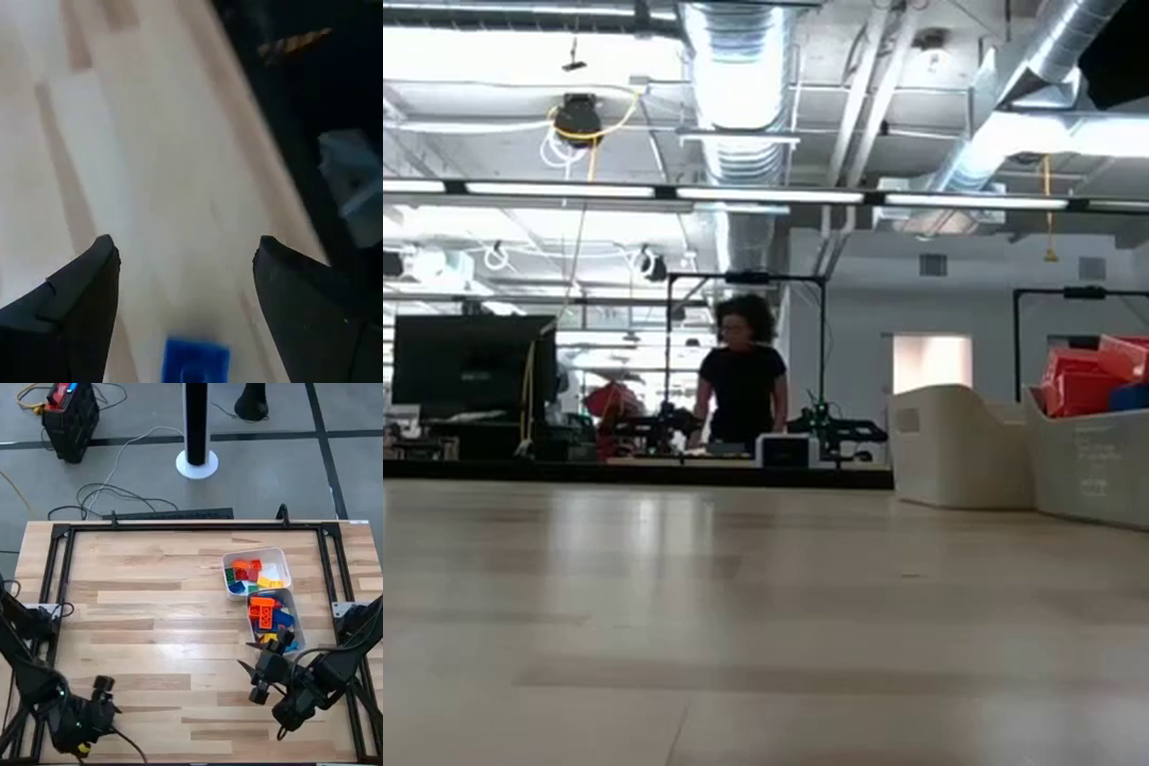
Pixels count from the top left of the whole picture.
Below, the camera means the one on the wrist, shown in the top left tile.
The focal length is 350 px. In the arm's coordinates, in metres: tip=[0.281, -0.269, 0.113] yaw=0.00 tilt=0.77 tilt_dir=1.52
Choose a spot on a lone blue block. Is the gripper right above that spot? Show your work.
Lone blue block: at (195, 360)
Where the gripper would land: (162, 296)
Error right in the picture ≈ 0.015 m
Error up in the picture ≈ -0.033 m
Picture right, in the arm's axes = (cos(yaw), sin(yaw)) = (cos(0.00), sin(0.00)) = (1.000, 0.000)
Picture up, in the arm's axes = (-sin(yaw), cos(yaw)) = (0.000, 1.000)
Move = error right × picture right + error up × picture up = 0.015 × (1.000, 0.000) + (-0.033) × (0.000, 1.000) = (0.015, -0.033) m
Target = tip + move = (0.281, -0.269) + (0.015, -0.033) = (0.296, -0.302) m
Length of the move = √(0.015² + (-0.033)²) = 0.036 m
Lined up (within 0.02 m)? 0.036 ≥ 0.02, so no
